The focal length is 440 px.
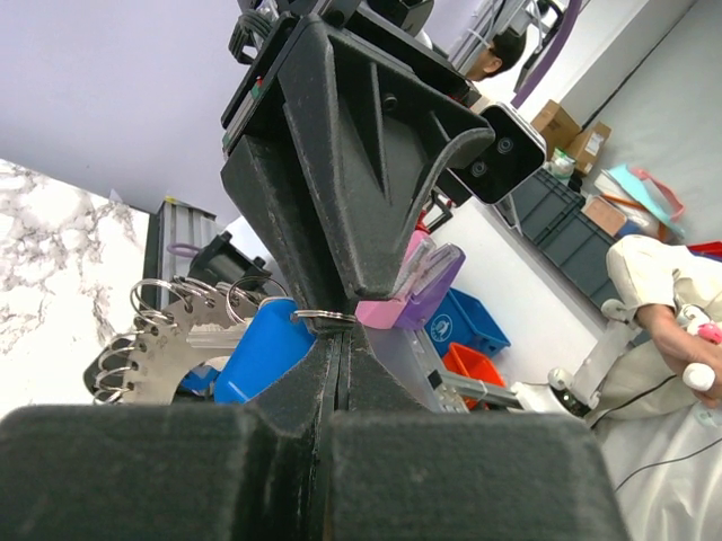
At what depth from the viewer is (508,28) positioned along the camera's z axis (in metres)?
0.702

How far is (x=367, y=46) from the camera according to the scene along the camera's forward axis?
0.140 m

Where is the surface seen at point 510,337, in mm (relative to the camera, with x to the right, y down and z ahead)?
(806, 340, 2429)

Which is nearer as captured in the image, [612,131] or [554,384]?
[554,384]

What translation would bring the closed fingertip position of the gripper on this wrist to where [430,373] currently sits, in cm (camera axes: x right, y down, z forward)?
(13.6, 17.3, 71.5)

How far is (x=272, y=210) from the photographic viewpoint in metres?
0.138

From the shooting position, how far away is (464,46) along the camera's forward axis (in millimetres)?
716

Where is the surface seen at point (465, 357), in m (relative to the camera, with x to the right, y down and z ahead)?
(0.496, 0.402, 2.163)

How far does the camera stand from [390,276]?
11.2 centimetres

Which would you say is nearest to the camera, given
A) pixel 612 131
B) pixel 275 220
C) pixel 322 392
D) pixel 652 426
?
pixel 322 392

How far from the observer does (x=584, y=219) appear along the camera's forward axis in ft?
7.367

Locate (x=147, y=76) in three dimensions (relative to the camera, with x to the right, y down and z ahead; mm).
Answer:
(-312, -287, 629)

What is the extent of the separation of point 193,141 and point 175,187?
0.296ft

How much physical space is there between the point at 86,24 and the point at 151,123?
0.143m

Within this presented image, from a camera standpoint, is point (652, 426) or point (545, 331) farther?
point (545, 331)

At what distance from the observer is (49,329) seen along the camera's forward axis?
0.449 meters

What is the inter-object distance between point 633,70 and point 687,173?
0.809 meters

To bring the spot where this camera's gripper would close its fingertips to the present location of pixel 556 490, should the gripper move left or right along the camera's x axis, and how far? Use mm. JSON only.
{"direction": "right", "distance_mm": 20}

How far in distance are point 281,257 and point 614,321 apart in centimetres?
95.0

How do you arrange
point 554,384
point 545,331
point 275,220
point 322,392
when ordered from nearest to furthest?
point 322,392 → point 275,220 → point 554,384 → point 545,331

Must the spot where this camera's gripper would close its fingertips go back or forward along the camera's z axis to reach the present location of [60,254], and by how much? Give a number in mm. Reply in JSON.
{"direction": "forward", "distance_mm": 383}

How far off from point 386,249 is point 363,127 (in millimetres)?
42

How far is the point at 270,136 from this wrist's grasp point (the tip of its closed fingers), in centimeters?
7.4

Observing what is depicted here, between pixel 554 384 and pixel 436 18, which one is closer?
pixel 436 18

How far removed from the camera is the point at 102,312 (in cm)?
50.6

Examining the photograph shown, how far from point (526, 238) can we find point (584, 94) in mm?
959

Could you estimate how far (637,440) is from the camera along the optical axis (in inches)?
32.76
